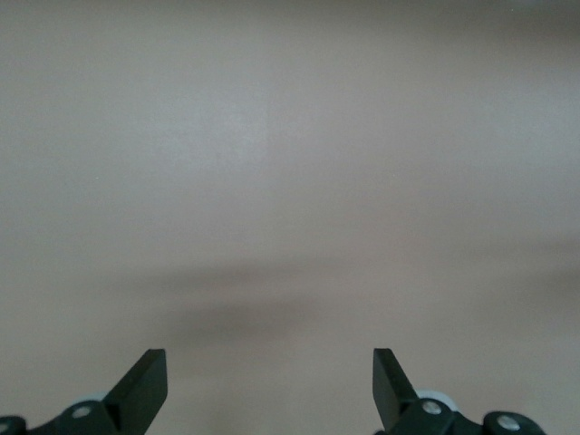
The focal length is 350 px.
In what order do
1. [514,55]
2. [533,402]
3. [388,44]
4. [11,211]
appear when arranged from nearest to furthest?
[11,211], [388,44], [514,55], [533,402]

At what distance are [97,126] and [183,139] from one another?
0.130m

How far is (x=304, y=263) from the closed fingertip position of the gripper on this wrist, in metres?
0.449

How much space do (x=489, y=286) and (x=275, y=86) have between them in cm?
54.9

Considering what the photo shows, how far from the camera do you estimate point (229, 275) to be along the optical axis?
0.593 meters

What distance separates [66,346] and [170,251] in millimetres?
224

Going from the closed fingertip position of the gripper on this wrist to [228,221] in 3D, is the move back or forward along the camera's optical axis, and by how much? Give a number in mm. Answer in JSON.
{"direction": "forward", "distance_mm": 420}

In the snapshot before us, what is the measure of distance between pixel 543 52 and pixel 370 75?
34.5 centimetres

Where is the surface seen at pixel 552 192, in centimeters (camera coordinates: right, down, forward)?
(50.9, -5.7, 68.3)

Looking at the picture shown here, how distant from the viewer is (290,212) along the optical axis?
1.970ft

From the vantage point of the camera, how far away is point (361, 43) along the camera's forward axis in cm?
59.4

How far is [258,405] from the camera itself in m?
0.622

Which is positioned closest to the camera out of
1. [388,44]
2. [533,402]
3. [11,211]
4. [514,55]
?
[11,211]

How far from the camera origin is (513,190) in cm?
66.8

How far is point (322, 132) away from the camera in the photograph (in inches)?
23.50

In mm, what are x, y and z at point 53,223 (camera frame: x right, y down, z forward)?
(-372, 3, 540)

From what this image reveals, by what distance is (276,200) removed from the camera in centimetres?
59.5

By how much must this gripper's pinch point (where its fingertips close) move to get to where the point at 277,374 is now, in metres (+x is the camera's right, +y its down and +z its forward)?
(-0.016, 0.210, 0.458)

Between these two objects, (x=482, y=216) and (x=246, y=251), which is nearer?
(x=246, y=251)

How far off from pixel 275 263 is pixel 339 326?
0.549ft

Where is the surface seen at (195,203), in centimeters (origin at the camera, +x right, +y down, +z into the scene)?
(-15.9, -2.9, 57.3)

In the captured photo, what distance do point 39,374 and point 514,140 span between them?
920 millimetres

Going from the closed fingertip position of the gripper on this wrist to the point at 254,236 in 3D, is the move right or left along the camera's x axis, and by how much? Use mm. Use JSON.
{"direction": "left", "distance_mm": 55}

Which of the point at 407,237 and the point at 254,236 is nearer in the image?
the point at 254,236

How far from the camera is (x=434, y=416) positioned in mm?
100

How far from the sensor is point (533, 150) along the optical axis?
2.190ft

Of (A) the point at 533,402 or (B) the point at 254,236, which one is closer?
(B) the point at 254,236
